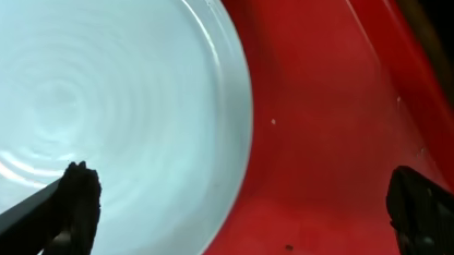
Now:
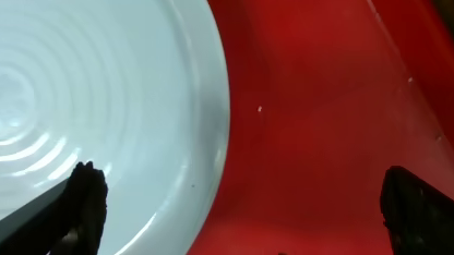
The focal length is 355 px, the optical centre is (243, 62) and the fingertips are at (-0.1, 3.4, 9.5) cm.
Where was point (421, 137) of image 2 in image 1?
[407, 148]
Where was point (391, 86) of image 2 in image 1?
[382, 103]
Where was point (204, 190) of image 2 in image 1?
[227, 188]
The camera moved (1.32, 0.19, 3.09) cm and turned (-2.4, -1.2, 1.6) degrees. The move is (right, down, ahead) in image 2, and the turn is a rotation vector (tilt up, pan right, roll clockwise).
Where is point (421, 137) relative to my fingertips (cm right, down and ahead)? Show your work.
In image 1: (407, 148)
Lens distortion: small
Without the rotation = (407, 148) rotated by (2.4, 1.2, -1.6) degrees = (417, 128)
Shift in y = 128 - 137 = -9 px, too small to triangulate
Depth ≈ 15.7 cm
Right of the camera = (x - centre x) × depth / focal length = (421 - 243) × 15.7 / 355 = 7.9 cm
Down from the camera = (y - centre y) × depth / focal length = (137 - 62) × 15.7 / 355 = 3.3 cm
Offset = (right, down, depth) - fingertips = (7.9, 3.3, 15.7) - (-0.1, 3.4, 9.5) = (8.0, -0.1, 6.2) cm
Between the fingers? no
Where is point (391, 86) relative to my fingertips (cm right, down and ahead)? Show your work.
In image 1: (382, 103)
Lens distortion: small
Without the rotation = (382, 103) rotated by (2.4, 1.2, -1.6) degrees = (391, 84)
Shift in y = 84 - 86 = -2 px, too small to triangulate
Depth ≈ 15.7 cm
Right of the camera = (x - centre x) × depth / focal length = (391 - 243) × 15.7 / 355 = 6.5 cm
Down from the camera = (y - centre y) × depth / focal length = (86 - 62) × 15.7 / 355 = 1.1 cm
Offset = (right, down, depth) - fingertips = (6.5, 1.1, 15.7) - (-0.1, 3.4, 9.5) = (6.6, -2.3, 6.2) cm
Between the fingers? no
